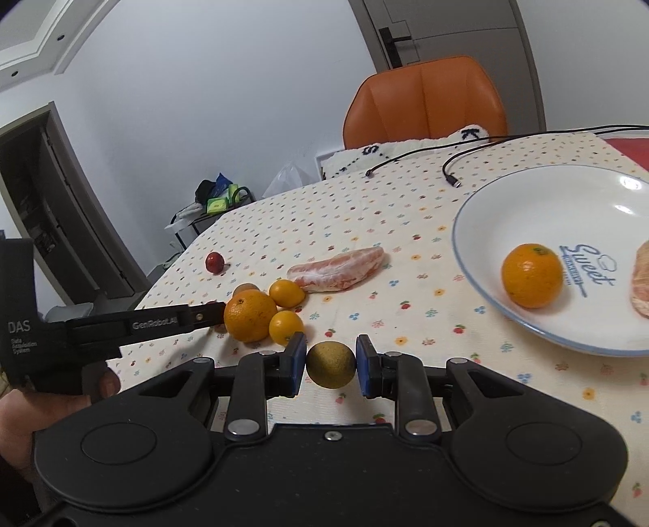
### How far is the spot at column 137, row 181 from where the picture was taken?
200 cm

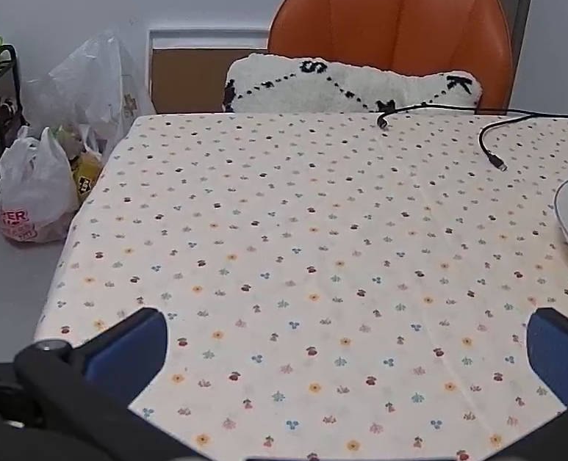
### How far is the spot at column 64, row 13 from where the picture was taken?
168 cm

